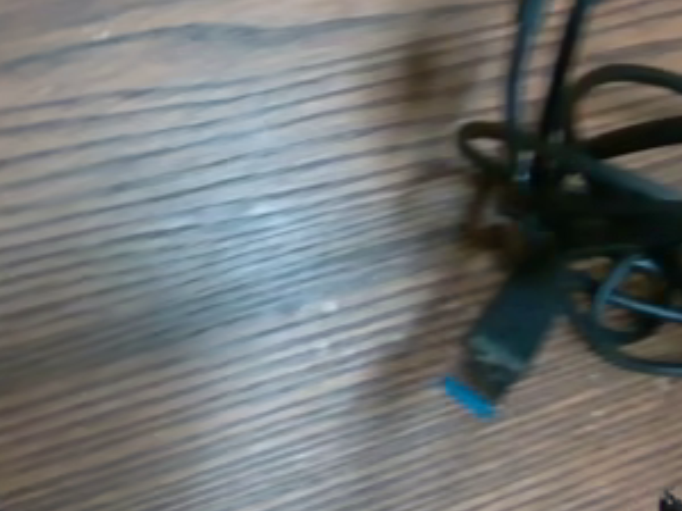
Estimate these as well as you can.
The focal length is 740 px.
The spot at pixel 537,344: more than 30cm from the lens or not?
a. Yes
b. No
b.
What distance is the spot at pixel 539,94 from the camera at?
a. 21.1cm
b. 13.3cm
a.
I need the actual distance from the spot at pixel 539,94 to the spot at pixel 537,344, not the on-screen one.
a. 8.9cm
b. 15.2cm
c. 26.2cm
a.
How far is the spot at pixel 94,144 beyond the spot at pixel 603,203 as seen from the camera?
a. 0.8cm
b. 0.4cm
c. 3.3cm
d. 1.6cm
c.
The spot at pixel 71,39 is less than 40cm from camera, true?
a. Yes
b. No
a.
